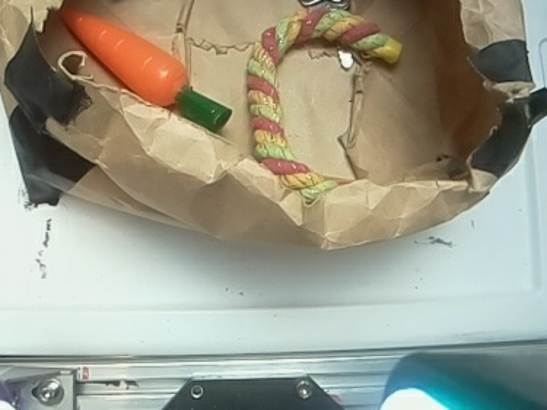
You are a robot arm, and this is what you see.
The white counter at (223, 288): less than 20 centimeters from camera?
no

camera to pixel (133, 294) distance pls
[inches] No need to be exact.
~10 inches

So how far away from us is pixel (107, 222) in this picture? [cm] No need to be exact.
~27 centimeters

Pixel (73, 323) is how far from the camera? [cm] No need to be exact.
~25 centimeters

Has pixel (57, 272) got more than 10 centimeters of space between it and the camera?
yes

